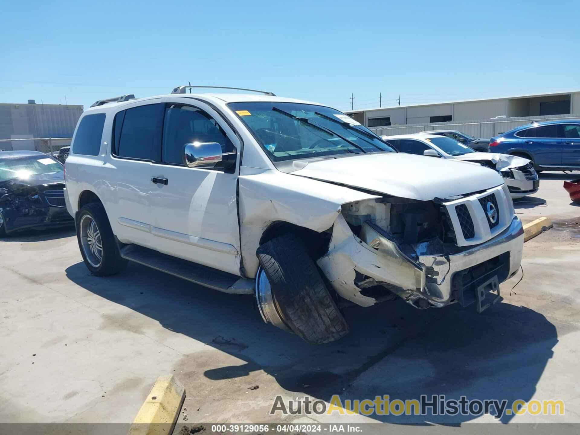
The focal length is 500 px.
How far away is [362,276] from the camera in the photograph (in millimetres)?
3434

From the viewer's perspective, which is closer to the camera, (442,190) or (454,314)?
(442,190)

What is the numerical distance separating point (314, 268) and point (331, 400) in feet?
2.86

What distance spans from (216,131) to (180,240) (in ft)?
3.49

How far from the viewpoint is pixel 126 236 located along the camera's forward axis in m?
5.52

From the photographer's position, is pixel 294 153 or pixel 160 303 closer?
pixel 294 153

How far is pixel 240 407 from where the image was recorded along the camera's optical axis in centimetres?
324

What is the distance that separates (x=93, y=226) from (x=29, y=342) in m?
1.96

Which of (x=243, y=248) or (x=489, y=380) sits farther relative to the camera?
(x=243, y=248)

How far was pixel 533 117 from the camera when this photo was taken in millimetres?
27234

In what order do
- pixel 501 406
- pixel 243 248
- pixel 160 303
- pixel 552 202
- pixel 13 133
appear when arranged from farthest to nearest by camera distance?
pixel 13 133, pixel 552 202, pixel 160 303, pixel 243 248, pixel 501 406

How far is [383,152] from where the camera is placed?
15.5 feet

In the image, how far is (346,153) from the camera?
175 inches

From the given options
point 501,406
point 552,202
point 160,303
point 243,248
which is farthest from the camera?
point 552,202

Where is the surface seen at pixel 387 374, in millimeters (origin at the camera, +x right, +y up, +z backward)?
(696, -1115, -3578)

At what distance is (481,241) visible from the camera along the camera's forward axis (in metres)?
3.49

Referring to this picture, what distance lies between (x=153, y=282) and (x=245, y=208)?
8.48ft

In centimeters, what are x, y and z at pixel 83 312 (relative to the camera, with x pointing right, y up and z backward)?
(-211, -97, -512)

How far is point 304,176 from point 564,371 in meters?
2.28

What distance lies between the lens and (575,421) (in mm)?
2920

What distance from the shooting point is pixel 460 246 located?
3.39 metres

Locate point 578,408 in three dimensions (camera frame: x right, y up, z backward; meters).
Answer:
(1.74, -1.16, -3.04)

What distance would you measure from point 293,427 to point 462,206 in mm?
1848
